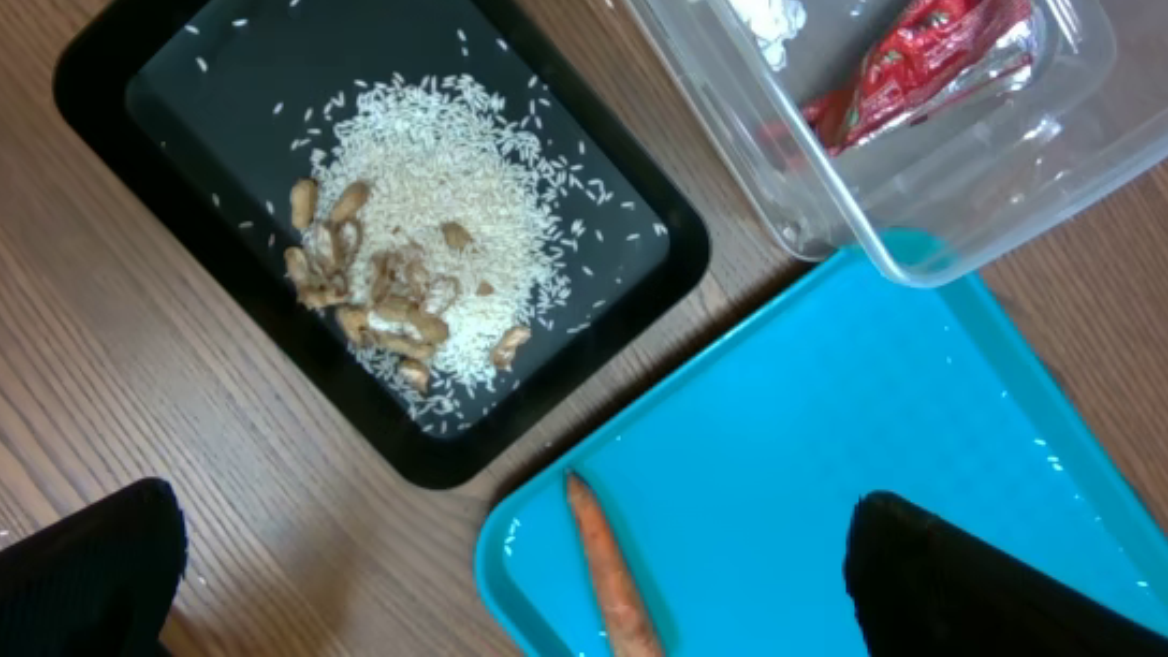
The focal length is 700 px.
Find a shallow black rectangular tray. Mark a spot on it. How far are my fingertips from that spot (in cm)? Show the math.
Where the fingertips would meet: pixel (510, 519), depth ≈ 9.5 cm
Shallow black rectangular tray: pixel (207, 185), depth ≈ 35.4 cm
Forward = object depth - fingertip depth = 35.4 - 9.5 = 25.9 cm
Right of the fingertips ≈ -15.7 cm
Down from the fingertips ≈ -7.8 cm
Total distance = √(forward² + right² + down²) = √(25.9² + (-15.7)² + (-7.8)²) = 31.3 cm
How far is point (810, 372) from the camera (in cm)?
36.7
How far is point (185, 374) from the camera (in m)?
0.369
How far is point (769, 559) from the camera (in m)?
0.380
